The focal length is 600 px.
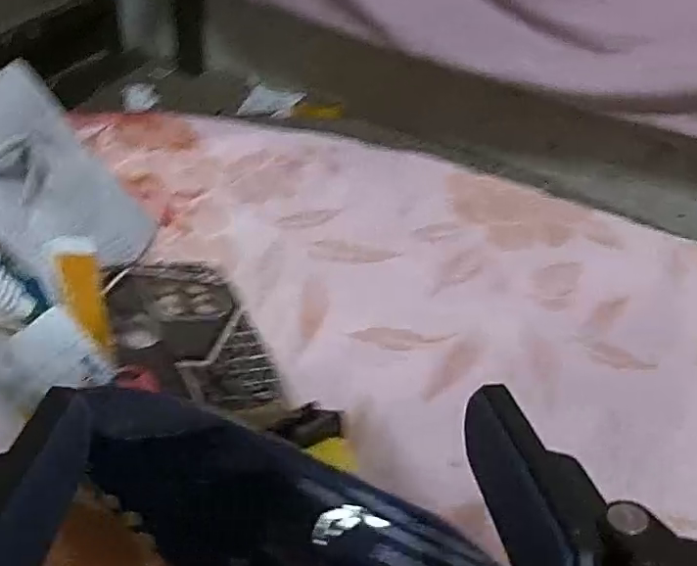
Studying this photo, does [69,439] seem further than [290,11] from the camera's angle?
No

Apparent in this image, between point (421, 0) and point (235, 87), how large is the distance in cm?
53.8

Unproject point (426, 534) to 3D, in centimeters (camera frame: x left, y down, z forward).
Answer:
(-1.7, 5.1, 11.4)

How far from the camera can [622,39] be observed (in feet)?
2.55

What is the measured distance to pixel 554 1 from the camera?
79.2cm

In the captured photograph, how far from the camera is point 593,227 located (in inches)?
9.08

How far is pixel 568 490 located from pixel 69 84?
4.817 feet

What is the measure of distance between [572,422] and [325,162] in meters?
0.15

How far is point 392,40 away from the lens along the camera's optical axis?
0.94 m

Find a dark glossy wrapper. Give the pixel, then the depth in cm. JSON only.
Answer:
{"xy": [331, 542], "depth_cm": 11.1}

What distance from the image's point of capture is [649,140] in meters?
0.95

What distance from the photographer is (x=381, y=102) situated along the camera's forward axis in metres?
1.17

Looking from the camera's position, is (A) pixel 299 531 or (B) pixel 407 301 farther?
(B) pixel 407 301

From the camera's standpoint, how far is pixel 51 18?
46.61 inches

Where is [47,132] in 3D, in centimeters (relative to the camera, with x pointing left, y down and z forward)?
(9.8, -4.9, 17.5)

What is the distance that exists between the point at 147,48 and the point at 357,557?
150.6 centimetres

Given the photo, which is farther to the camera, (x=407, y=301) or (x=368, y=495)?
(x=407, y=301)

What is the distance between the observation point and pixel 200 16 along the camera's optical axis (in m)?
1.22
